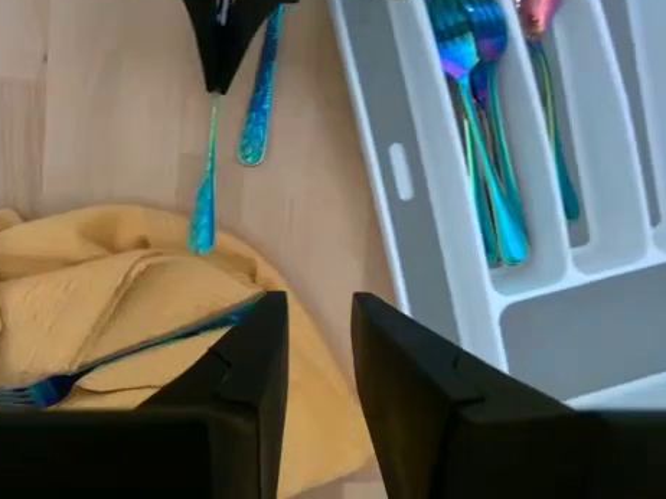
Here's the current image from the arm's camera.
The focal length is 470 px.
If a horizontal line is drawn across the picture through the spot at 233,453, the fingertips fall above it.
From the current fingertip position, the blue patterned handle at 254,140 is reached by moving 0.029 m to the left, 0.005 m up and 0.244 m forward.
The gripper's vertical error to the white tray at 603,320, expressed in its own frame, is 0.134 m down.
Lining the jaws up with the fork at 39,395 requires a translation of 0.166 m to the left and 0.144 m down.
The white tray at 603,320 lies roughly 0.361 m from the fingertips.
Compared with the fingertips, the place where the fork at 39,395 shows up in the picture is lower.
